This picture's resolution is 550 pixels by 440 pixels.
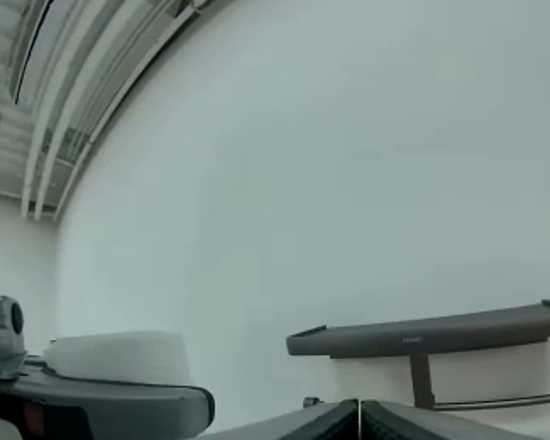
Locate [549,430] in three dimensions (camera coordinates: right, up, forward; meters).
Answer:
(0.303, -0.241, 0.117)

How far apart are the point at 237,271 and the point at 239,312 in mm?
82

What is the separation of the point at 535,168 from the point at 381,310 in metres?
0.302

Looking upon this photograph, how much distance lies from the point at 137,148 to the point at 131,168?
0.105 m

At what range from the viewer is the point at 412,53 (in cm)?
42.7

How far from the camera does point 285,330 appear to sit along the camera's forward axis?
41.4 centimetres

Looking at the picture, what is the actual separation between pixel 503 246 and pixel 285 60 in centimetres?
69.2

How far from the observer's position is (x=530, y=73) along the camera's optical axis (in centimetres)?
26.8

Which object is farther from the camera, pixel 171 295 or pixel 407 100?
pixel 171 295

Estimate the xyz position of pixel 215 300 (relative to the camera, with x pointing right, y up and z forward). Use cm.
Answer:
(-13.4, -16.9, 55.7)

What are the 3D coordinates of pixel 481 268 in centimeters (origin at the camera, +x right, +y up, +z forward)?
(25.5, -5.3, 24.8)

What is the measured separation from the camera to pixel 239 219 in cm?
57.5

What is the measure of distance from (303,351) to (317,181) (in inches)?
11.78

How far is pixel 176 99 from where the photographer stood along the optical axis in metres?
1.126

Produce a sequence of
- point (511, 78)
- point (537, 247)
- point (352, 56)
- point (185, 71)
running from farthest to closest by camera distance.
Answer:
point (185, 71) → point (352, 56) → point (511, 78) → point (537, 247)

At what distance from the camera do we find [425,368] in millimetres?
185

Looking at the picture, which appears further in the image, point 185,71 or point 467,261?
point 185,71

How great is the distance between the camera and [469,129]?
31.3 centimetres

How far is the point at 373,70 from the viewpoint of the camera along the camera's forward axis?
472mm

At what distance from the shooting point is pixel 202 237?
65.4cm

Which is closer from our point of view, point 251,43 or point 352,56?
point 352,56

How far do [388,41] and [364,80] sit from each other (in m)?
0.119

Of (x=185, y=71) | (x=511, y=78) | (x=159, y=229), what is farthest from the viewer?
(x=185, y=71)
